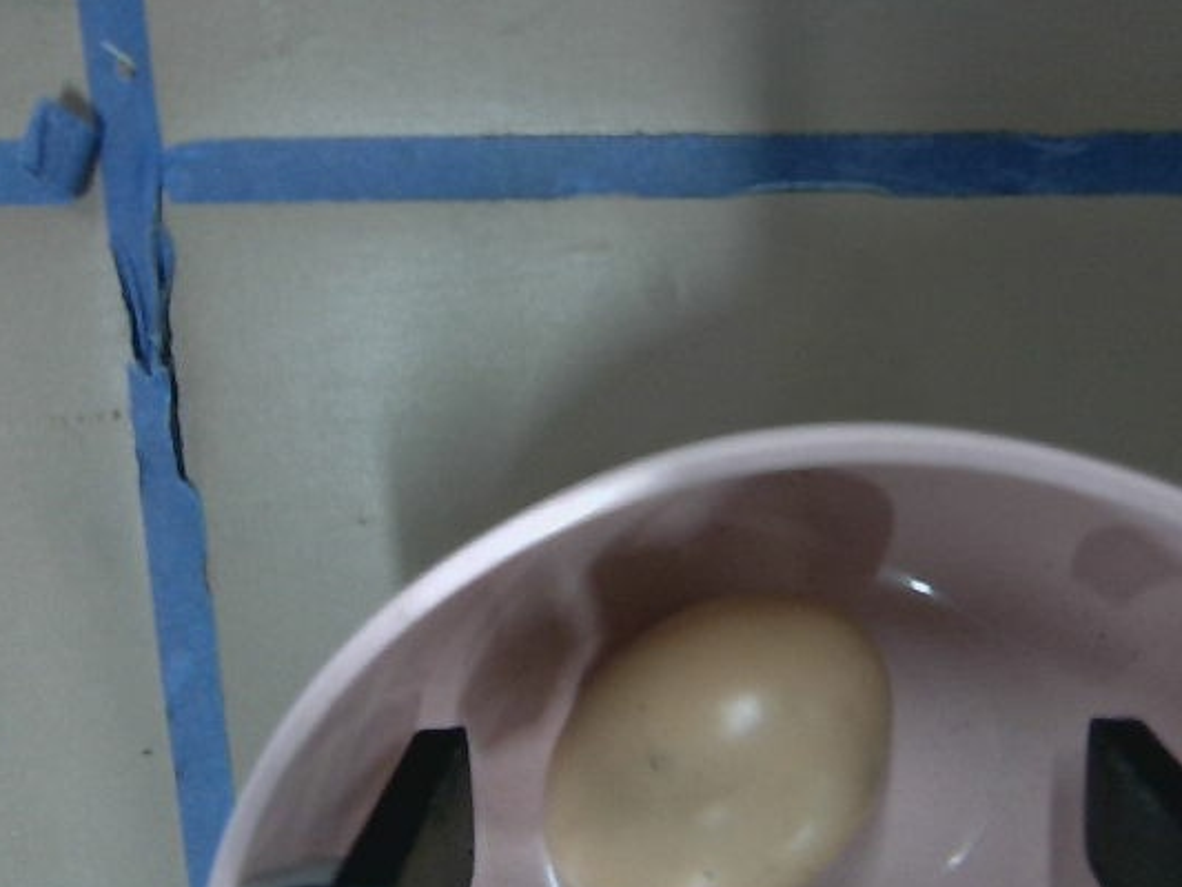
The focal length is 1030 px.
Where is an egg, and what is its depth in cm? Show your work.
Pixel: (717, 768)
Edge pixels: (553, 755), (885, 755)
Size in pixels = 885 − 553 = 332 px
Real size ≈ 5.2 cm
Depth = focal length × real size / size in pixels = 1030 × 5.2 / 332 = 16.1 cm
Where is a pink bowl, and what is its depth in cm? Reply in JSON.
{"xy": [1043, 590], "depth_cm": 17.0}
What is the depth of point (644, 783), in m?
0.155
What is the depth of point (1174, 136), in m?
0.165
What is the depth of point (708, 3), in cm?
15.8
